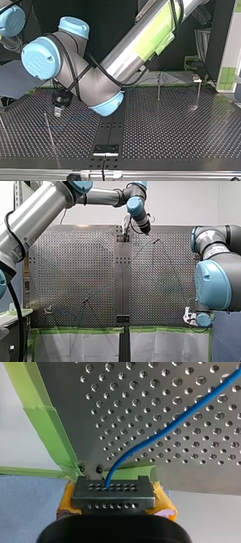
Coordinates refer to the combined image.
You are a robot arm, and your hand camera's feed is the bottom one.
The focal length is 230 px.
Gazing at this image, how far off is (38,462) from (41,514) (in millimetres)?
164

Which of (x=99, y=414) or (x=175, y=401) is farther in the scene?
(x=99, y=414)

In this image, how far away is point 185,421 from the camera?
0.251m

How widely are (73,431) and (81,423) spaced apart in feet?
0.071

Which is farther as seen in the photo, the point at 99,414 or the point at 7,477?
the point at 7,477

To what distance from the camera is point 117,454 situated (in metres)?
0.314

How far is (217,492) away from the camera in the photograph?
0.333 metres

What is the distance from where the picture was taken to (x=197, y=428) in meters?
0.255

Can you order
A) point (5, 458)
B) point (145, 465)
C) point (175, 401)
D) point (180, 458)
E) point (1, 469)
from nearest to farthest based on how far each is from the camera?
1. point (175, 401)
2. point (180, 458)
3. point (145, 465)
4. point (5, 458)
5. point (1, 469)

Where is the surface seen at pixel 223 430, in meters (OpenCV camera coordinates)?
(0.110, -0.023, 0.251)

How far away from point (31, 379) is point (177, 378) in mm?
154

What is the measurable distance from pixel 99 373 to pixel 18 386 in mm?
101

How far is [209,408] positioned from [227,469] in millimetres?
99

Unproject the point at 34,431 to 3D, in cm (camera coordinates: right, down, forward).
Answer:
(-12.0, -2.9, 31.4)

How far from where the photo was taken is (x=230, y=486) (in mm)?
318

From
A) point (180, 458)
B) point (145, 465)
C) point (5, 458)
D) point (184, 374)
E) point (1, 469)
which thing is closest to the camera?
point (184, 374)

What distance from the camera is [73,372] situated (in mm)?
232

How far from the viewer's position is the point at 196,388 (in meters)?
0.219

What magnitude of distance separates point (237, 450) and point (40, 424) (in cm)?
24.5

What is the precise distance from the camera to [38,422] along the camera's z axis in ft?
0.970

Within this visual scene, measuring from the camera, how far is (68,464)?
1.166ft

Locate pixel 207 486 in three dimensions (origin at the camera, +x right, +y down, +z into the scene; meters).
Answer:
(0.123, 0.049, 0.328)

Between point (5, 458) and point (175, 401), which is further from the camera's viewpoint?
point (5, 458)
